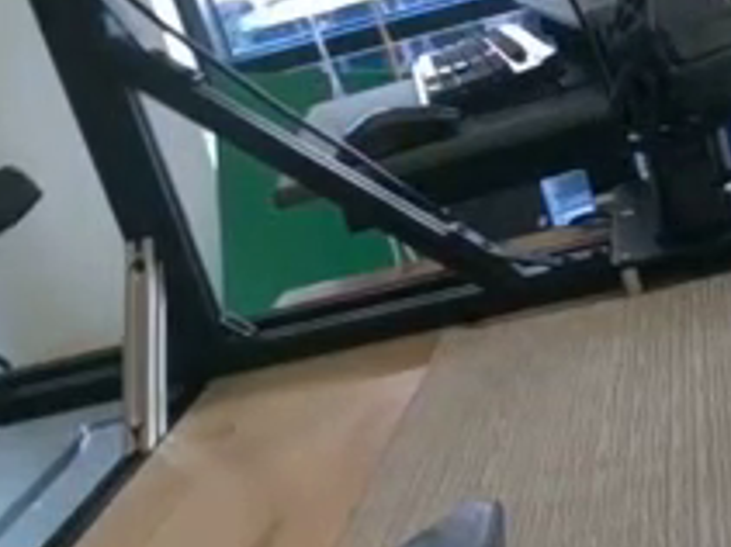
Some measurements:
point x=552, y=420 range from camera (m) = 0.576
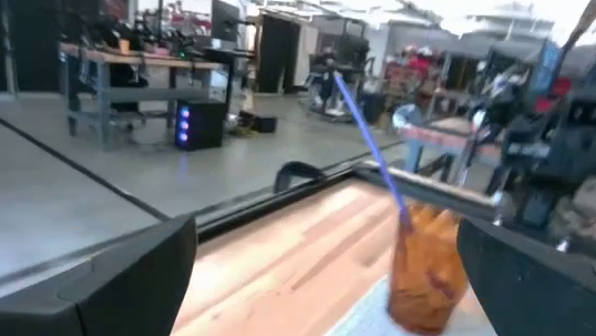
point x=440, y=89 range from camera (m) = 4.786
